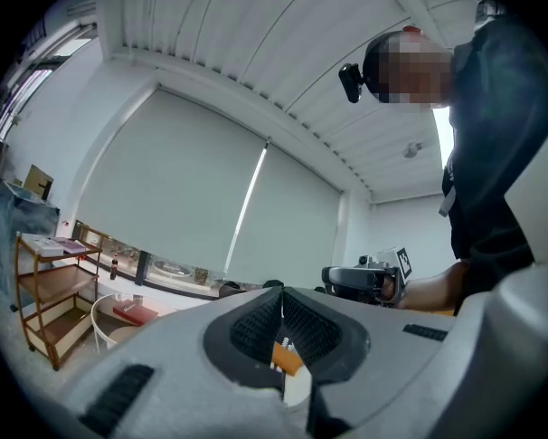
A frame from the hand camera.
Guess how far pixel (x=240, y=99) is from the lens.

roughly 4.4ft

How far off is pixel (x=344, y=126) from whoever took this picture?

roughly 5.0ft

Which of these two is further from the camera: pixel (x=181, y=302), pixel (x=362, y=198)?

pixel (x=362, y=198)

